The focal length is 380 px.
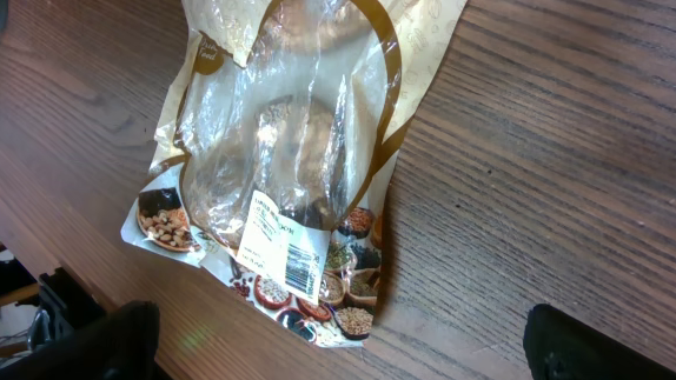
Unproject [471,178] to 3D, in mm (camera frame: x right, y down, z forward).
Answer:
(52, -5, 148)

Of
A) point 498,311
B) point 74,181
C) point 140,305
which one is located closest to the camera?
point 140,305

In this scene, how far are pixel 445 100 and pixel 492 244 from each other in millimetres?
59

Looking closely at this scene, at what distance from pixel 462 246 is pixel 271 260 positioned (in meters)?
0.086

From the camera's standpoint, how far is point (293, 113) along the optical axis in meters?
0.157

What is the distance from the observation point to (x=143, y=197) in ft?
0.700

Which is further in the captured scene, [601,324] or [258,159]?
[258,159]

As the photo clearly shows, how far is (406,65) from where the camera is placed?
138 mm

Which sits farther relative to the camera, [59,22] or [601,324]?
[59,22]

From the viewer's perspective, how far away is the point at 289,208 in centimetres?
16.6

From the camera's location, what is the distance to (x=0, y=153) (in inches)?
15.51

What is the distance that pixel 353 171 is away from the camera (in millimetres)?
154

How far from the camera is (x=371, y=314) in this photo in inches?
6.81

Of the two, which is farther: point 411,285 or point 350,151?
point 411,285

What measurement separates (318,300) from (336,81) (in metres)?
0.096

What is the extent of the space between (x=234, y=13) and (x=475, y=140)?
0.113 m

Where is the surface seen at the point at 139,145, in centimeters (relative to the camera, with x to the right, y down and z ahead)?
(-13.5, -3.0, 26.0)

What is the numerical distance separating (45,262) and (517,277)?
1.499ft

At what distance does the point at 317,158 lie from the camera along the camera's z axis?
15.7 cm

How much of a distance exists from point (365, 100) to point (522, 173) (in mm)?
64

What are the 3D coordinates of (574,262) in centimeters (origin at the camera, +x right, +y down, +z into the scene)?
(8.5, 2.6, 13.6)

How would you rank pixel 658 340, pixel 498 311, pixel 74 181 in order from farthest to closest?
pixel 74 181 > pixel 498 311 > pixel 658 340

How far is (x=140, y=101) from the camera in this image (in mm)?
246
